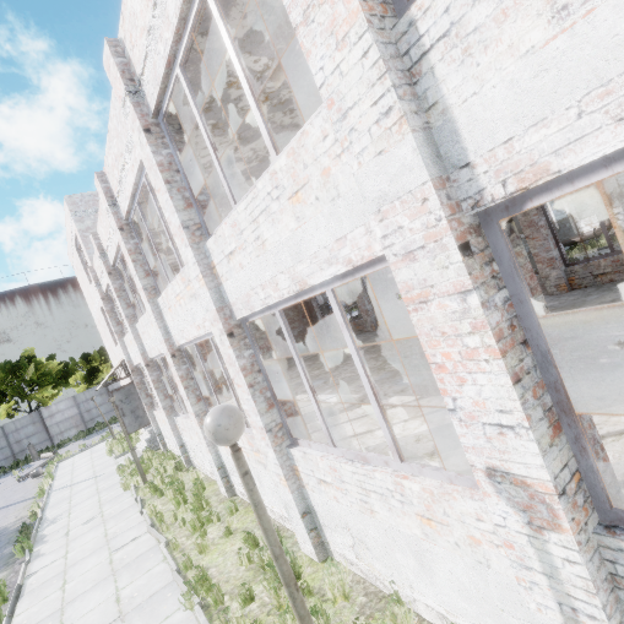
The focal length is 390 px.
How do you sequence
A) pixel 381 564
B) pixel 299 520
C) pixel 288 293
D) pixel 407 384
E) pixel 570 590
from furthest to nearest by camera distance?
pixel 407 384, pixel 299 520, pixel 381 564, pixel 288 293, pixel 570 590

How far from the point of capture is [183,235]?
6.26 meters

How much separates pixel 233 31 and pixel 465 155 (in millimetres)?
4777

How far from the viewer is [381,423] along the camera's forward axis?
426cm

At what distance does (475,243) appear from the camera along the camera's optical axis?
251 centimetres

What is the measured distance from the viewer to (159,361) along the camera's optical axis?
14142 mm

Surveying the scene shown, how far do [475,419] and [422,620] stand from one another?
3.44 metres

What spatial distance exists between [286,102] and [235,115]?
1100mm

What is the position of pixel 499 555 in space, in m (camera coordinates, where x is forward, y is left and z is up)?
(3.37, -1.57, -2.04)

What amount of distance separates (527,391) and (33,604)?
1146 centimetres

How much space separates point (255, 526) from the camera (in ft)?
27.2

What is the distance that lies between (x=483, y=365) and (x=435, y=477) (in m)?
1.79

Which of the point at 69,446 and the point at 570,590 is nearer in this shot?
the point at 570,590

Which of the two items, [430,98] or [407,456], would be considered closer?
[430,98]

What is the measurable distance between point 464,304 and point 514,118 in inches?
43.1

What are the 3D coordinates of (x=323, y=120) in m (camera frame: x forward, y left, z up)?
(3.22, -0.09, 1.60)

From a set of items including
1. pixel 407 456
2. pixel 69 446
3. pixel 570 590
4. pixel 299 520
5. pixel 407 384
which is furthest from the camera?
pixel 69 446

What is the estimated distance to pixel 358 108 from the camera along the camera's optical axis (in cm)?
264

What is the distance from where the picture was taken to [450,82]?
2291mm

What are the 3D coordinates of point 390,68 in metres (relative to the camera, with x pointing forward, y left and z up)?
(2.39, -0.49, 1.52)

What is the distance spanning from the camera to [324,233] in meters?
3.72

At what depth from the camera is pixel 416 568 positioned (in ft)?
14.8
